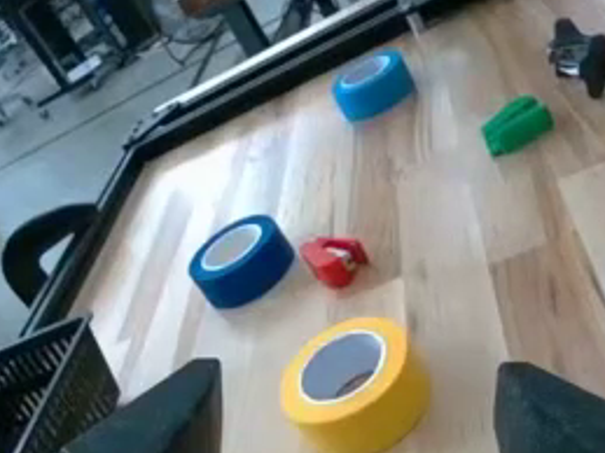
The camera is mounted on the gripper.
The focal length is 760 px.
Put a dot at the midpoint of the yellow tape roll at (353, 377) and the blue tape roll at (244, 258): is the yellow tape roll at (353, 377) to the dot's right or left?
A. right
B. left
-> A
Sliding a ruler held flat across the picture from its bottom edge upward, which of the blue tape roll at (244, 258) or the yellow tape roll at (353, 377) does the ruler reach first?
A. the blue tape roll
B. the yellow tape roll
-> B
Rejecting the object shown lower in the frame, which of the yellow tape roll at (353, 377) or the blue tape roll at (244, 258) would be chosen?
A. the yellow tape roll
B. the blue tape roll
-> B
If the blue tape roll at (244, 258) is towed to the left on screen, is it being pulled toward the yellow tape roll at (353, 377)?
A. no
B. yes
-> A
